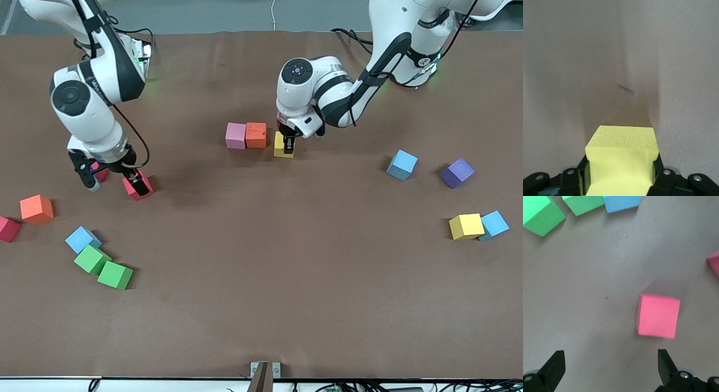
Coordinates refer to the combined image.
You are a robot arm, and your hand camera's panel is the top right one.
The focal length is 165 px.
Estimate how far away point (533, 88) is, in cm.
18.2
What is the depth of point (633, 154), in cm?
13.1
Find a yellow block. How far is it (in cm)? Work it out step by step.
Pixel: (622, 156)
Endpoints: (589, 164), (653, 164)
Size in pixels = 653 - 589 = 64 px
Real size ≈ 5.1 cm
Depth = focal length * real size / size in pixels = 165 * 5.1 / 64 = 13.1 cm
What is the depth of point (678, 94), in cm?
17.8
